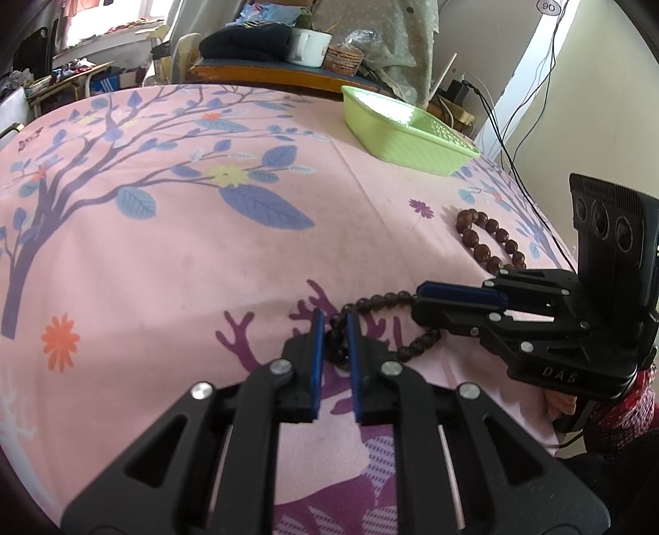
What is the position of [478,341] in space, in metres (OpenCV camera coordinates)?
(0.101, 0.057, 0.150)

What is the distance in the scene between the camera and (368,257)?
167 mm

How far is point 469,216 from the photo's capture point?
229mm

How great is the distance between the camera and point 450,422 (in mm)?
61

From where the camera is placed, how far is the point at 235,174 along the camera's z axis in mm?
181

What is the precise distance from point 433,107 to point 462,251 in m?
0.497

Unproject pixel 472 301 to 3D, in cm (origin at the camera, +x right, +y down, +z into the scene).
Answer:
(8.3, 2.5, 13.4)

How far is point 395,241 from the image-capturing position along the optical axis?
0.610 feet

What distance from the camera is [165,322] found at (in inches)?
3.92

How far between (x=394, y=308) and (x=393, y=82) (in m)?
0.523

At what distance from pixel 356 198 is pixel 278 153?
8.7 centimetres

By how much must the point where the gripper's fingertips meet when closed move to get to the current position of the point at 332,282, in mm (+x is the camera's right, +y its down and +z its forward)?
(-1, -22, 15)

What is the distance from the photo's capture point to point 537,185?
51.2cm

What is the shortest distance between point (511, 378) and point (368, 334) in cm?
8.2

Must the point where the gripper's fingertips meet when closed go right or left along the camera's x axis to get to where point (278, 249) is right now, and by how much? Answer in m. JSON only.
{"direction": "left", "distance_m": 0.032}

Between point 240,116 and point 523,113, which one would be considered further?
point 523,113

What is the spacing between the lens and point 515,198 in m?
0.384

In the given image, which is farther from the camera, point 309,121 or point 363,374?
point 309,121

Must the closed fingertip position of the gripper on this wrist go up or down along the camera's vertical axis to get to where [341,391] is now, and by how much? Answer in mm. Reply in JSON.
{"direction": "down", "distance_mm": 27}

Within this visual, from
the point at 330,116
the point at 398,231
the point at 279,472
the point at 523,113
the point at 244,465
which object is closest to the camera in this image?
the point at 244,465

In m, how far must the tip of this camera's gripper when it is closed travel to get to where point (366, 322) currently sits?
0.019

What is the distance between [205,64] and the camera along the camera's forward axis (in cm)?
30.9

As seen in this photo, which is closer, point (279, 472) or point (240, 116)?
point (279, 472)

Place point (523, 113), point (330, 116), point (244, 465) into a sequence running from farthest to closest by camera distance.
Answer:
1. point (523, 113)
2. point (330, 116)
3. point (244, 465)

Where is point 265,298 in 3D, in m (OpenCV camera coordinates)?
(-0.035, 0.020, 0.126)

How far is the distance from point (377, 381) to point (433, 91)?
2.252 ft

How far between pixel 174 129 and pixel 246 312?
22.3cm
